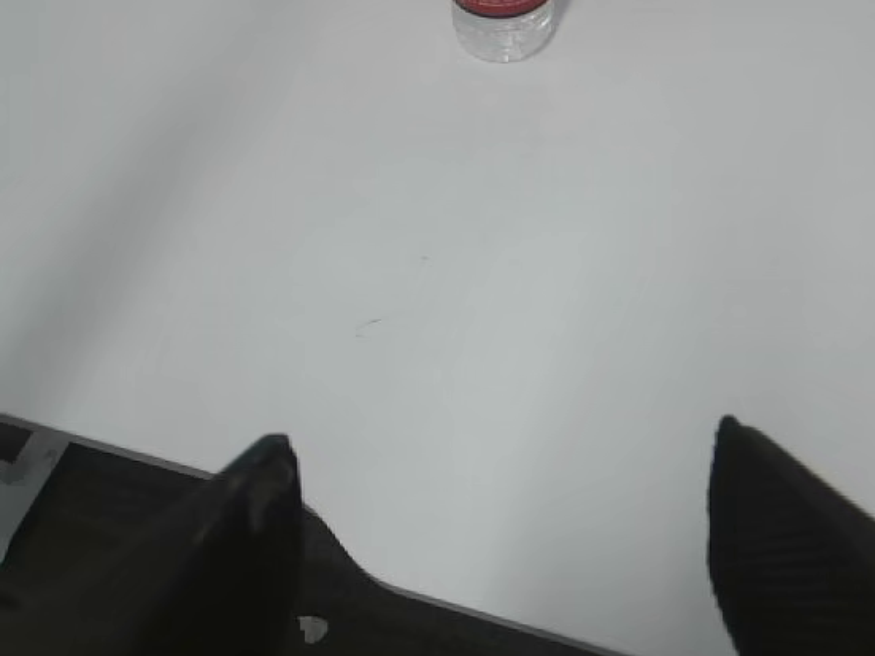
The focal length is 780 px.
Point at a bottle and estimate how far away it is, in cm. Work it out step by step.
Pixel: (502, 2)
Edges: (453, 12), (553, 12)
Apparent size = 553 - 453 = 100 px
Real size ≈ 6.1 cm
Depth = focal length · real size / apparent size = 780 · 6.1 / 100 = 47.6 cm
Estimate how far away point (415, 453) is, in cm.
36.1
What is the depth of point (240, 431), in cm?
37.0
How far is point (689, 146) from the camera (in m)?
0.46
